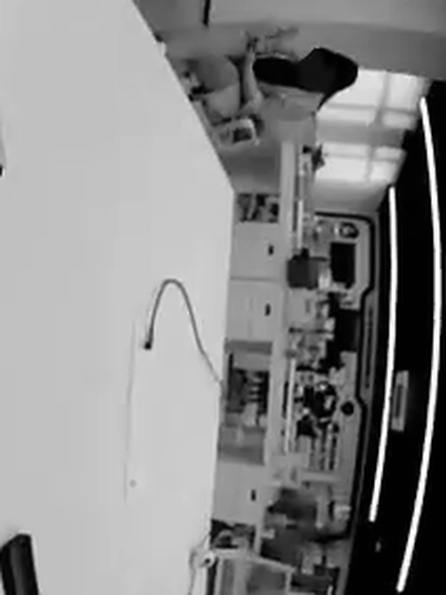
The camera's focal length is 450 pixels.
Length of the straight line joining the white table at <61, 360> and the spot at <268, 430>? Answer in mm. Approximately 2361 mm.
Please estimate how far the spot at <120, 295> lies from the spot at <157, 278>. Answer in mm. Approximately 127 mm.
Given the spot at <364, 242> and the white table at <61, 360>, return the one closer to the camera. The white table at <61, 360>.
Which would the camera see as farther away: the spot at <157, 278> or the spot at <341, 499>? The spot at <341, 499>.
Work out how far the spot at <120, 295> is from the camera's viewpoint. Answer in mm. Approximately 549 mm.
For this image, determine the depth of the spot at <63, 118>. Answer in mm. Approximately 405 mm.
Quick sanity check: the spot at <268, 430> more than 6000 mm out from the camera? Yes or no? No.
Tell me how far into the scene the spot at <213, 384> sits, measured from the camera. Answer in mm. Approximately 1054 mm.
